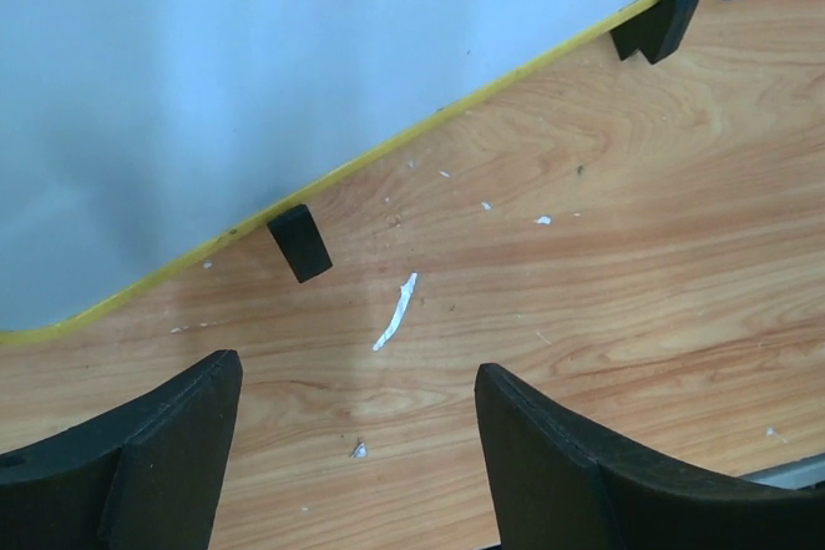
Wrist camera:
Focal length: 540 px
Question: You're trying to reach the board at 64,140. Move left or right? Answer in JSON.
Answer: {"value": "left"}

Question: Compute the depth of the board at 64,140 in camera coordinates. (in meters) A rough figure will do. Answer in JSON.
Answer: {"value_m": 0.10}

